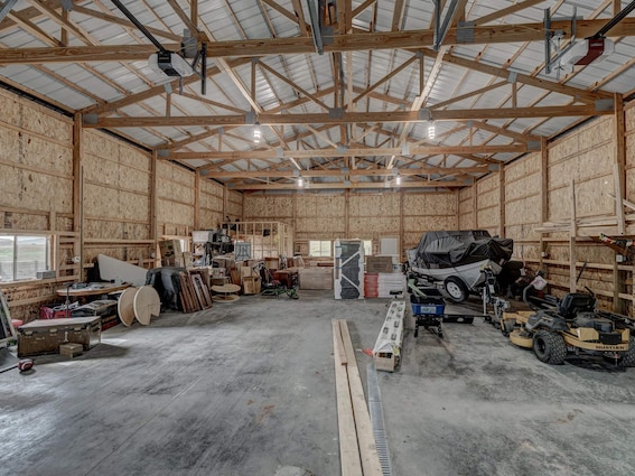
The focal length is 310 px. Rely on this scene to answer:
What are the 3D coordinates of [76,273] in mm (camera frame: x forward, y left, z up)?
(8272, 6142, -922)

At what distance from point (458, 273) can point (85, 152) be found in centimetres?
1114

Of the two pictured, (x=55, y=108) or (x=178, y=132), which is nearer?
(x=55, y=108)

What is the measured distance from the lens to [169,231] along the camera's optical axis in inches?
504

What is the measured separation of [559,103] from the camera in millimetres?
8293

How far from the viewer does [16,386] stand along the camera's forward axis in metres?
4.25

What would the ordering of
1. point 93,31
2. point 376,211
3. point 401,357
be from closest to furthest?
point 401,357, point 93,31, point 376,211

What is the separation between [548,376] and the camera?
4.20 meters

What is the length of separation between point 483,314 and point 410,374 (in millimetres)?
4295

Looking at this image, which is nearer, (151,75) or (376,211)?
(151,75)

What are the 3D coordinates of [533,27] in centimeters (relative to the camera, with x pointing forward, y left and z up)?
(470, -342, 331)

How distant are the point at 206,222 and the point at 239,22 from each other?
33.7 ft

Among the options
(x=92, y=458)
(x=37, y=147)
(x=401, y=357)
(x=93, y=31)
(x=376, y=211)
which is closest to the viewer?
(x=92, y=458)

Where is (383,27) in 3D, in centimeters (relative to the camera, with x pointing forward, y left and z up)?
(776, -170, 533)

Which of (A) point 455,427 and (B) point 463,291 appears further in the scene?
(B) point 463,291

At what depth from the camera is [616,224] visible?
6043mm

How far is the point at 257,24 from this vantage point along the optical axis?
735cm

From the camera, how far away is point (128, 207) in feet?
34.6

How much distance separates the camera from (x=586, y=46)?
4112 mm

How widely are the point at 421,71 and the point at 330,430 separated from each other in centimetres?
726

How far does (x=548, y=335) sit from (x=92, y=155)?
11.6 m

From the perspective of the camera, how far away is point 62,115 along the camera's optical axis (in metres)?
8.13

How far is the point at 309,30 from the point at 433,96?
14.7ft
